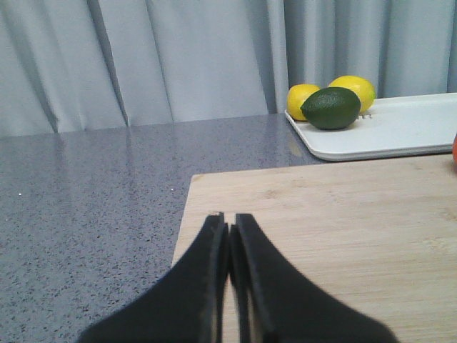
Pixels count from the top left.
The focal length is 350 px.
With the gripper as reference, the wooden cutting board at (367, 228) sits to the right.
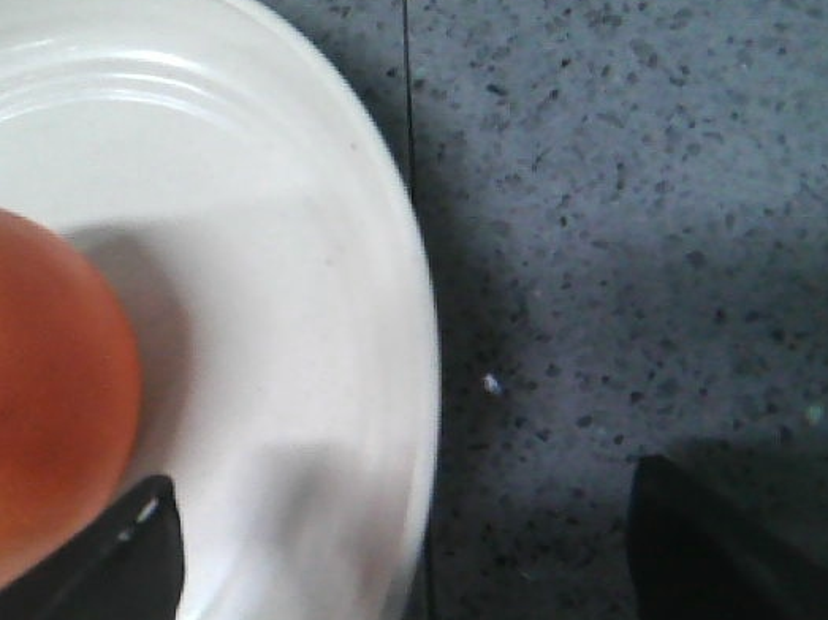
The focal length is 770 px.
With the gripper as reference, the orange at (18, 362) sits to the left.
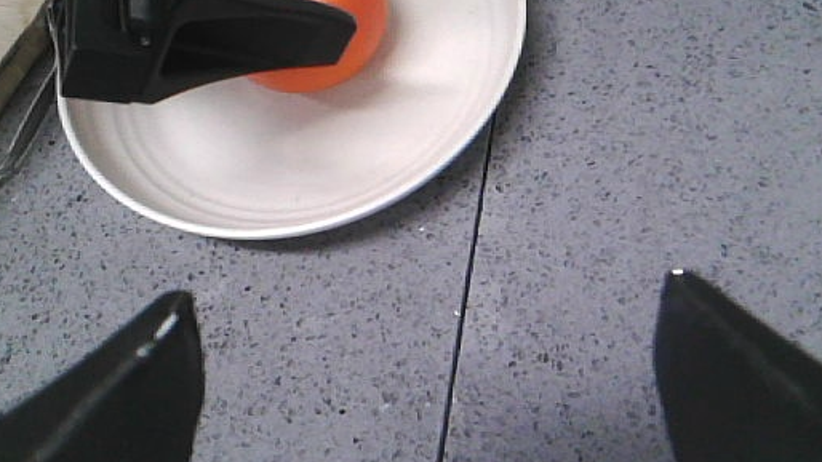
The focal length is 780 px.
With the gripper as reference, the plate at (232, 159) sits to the left.
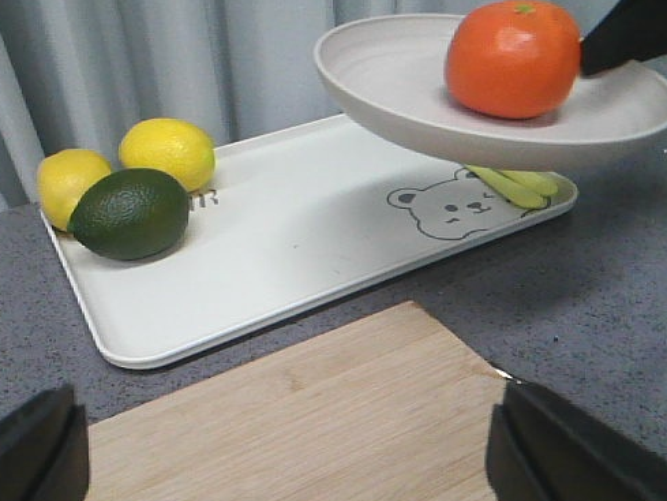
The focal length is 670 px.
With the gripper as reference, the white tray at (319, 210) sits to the right.
